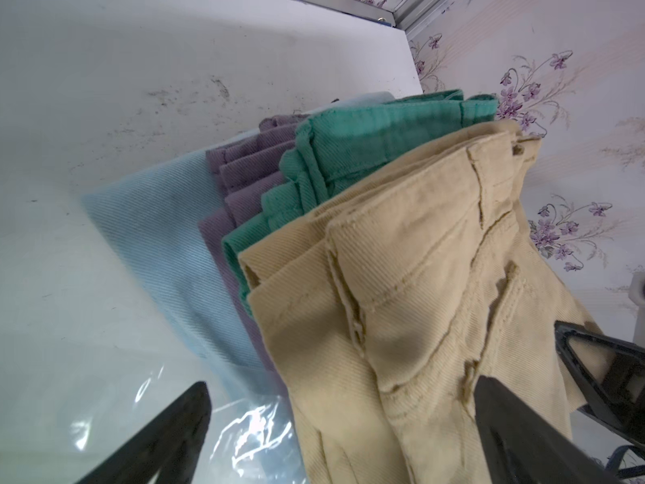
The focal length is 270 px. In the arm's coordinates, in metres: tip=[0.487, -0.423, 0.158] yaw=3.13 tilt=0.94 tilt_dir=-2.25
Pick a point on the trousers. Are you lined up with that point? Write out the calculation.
Trousers: pixel (404, 273)
Going straight down, the gripper lands at: (315, 380)
Offset right in the picture ≈ 0.017 m
Offset up in the picture ≈ 0.039 m
Picture right, in the arm's axes = (cos(yaw), sin(yaw)) = (cos(3.13), sin(3.13)) = (-1.000, 0.012)
Picture up, in the arm's axes = (-sin(yaw), cos(yaw)) = (-0.012, -1.000)
Move = offset right × picture right + offset up × picture up = 0.017 × (-1.000, 0.012) + 0.039 × (-0.012, -1.000) = (-0.017, -0.039) m
Goal = tip + move = (0.487, -0.423) + (-0.017, -0.039) = (0.470, -0.462) m
Length of the move = √((-0.017)² + (-0.039)²) = 0.043 m
Lined up (within 0.02 m)? 0.043 ≥ 0.02, so no
